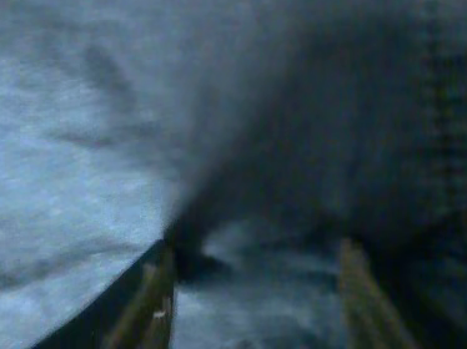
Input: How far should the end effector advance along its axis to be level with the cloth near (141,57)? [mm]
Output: Looks like 27 millimetres.
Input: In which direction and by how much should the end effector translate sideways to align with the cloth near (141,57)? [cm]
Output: Maybe 2.9 centimetres to the left.
